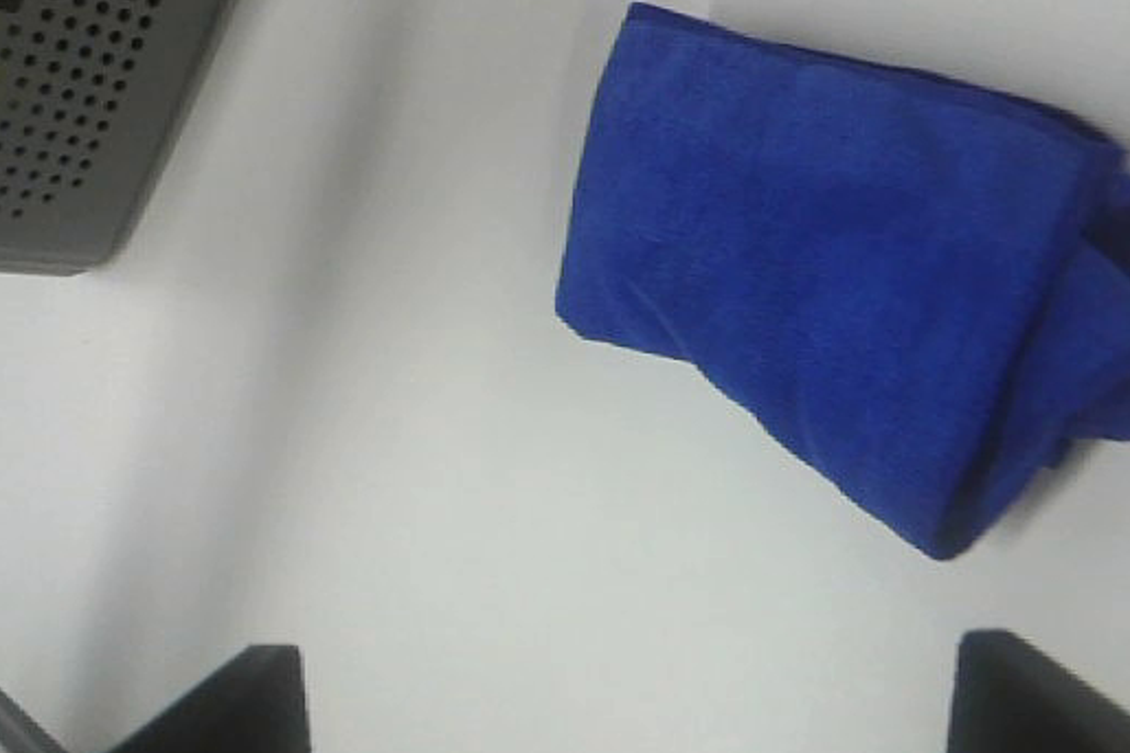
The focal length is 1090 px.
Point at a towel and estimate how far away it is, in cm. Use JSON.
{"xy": [865, 275], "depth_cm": 29.1}
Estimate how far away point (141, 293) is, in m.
0.527
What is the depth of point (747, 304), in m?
0.307
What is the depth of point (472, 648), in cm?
40.6
